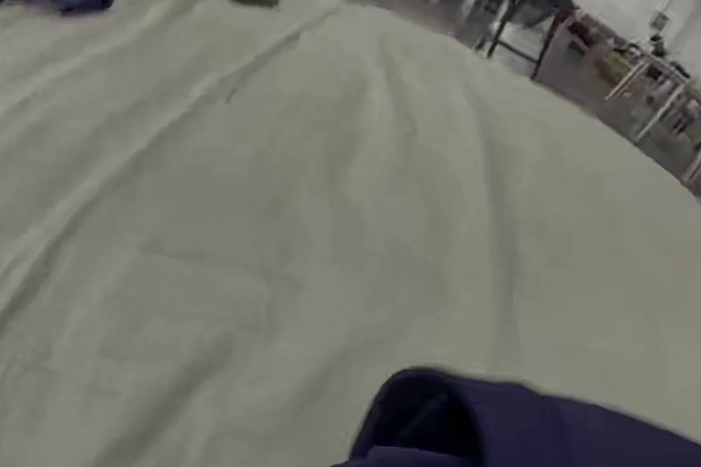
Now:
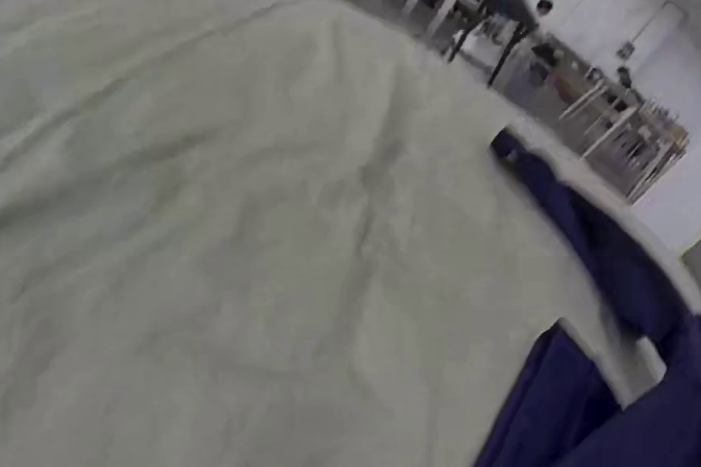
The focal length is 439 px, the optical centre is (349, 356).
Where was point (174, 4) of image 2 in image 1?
[149, 48]
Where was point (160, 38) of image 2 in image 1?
[119, 118]
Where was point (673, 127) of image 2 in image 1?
out of view
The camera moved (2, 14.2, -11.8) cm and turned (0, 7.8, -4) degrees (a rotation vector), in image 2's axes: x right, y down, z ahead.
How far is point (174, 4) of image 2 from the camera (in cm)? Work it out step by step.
Match in image 1: (149, 48)
Lens distortion: too large to triangulate
Depth ≈ 37.0 cm
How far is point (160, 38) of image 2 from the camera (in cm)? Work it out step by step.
Match in image 1: (119, 118)
Lens distortion: too large to triangulate
Depth ≈ 31.1 cm
